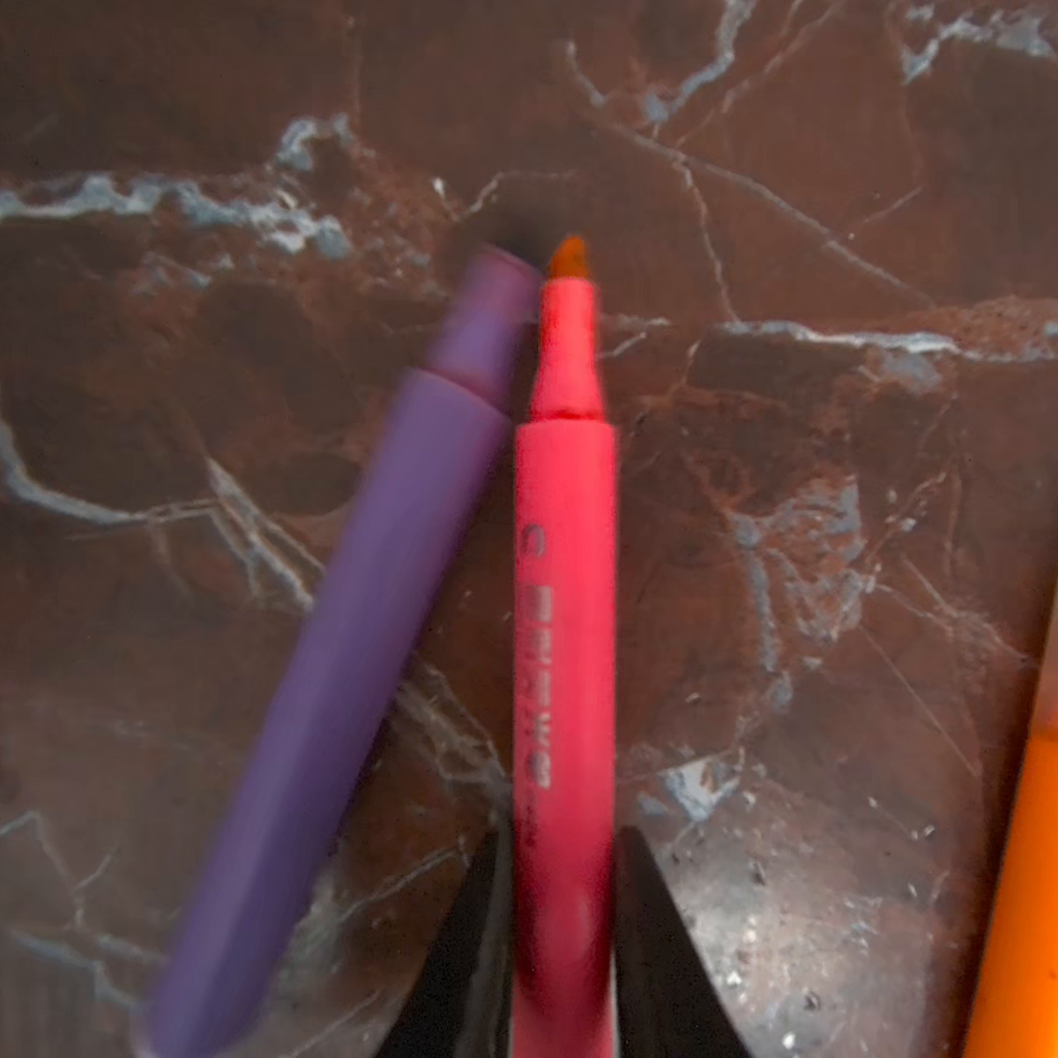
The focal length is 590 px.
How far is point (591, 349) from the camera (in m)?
0.085
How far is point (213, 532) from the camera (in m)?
0.091
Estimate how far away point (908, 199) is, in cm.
10.2
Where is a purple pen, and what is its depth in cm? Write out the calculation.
Position in the image: (445, 435)
Opposite edges: (298, 642), (397, 683)
Apparent size = √((397 - 298)² + (683 - 642)²) = 107 px
Physical size ≈ 1.5 cm
Distance = focal length × physical size / apparent size = 590 × 1.5 / 107 = 8.3 cm
